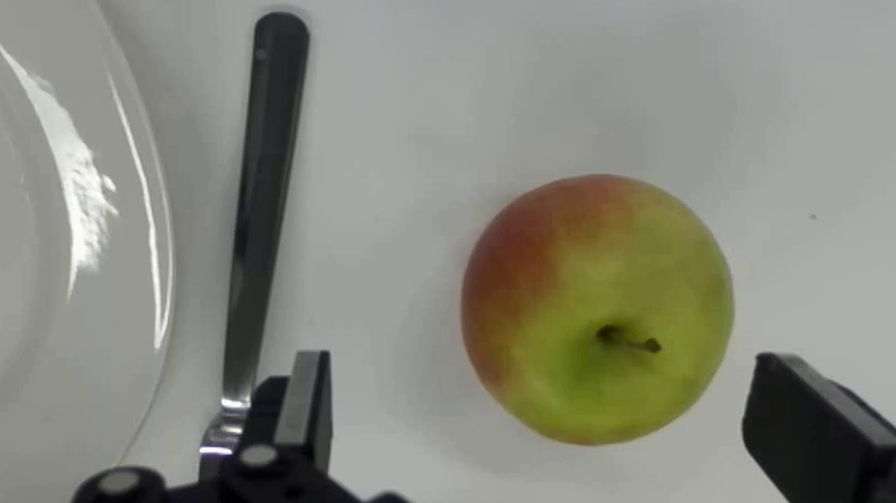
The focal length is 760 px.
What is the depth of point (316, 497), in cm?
10.5
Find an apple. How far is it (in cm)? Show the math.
Position in the image: (581, 274)
Opposite edges: (461, 310), (733, 310)
Apparent span = 733 − 461 = 272 px
Real span ≈ 6.5 cm
Distance = focal length × real span ÷ apparent span = 760 × 6.5 ÷ 272 = 18.2 cm
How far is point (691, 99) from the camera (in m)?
0.224
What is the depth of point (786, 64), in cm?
22.0
